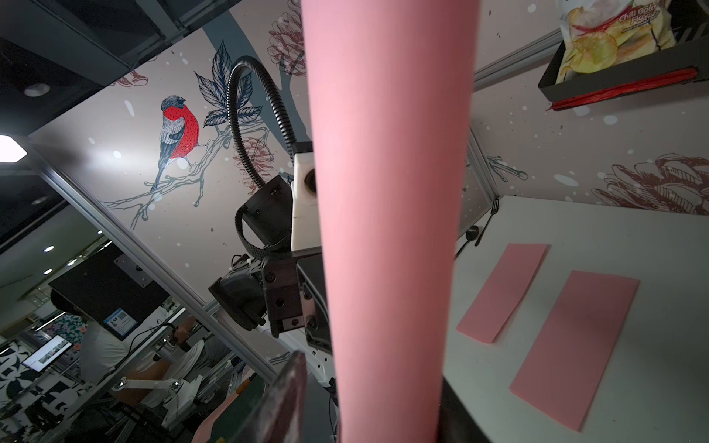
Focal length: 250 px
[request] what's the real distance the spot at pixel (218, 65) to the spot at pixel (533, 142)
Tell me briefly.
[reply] Just about 93.1 cm.
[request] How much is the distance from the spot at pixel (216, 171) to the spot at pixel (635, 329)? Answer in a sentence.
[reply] I'd say 98.3 cm.
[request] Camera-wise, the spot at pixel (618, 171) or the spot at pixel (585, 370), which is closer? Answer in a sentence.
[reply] That would be the spot at pixel (585, 370).
